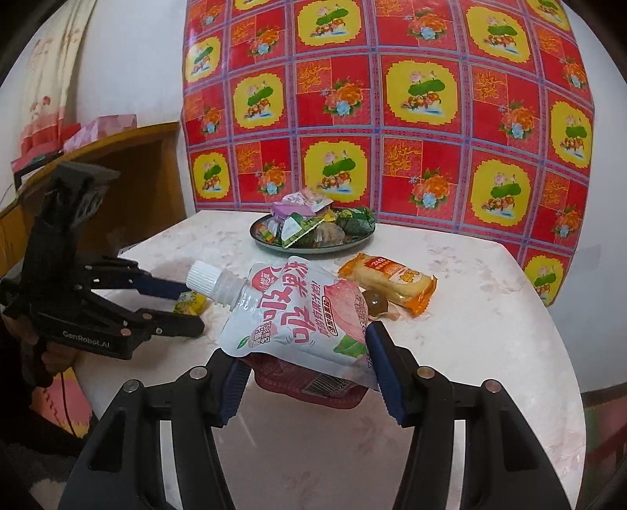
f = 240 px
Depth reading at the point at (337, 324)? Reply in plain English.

Its depth is about 96 mm.

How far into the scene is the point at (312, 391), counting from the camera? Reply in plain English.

It's roughly 94 mm from the lens.

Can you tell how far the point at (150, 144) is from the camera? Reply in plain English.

It's roughly 451 mm from the lens.

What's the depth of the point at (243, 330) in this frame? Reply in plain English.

I'd estimate 88 mm.

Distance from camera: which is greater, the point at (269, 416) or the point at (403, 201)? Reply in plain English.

The point at (403, 201) is farther.

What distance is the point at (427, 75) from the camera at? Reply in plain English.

Around 257 mm.

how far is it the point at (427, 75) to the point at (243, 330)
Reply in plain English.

It's about 410 mm.

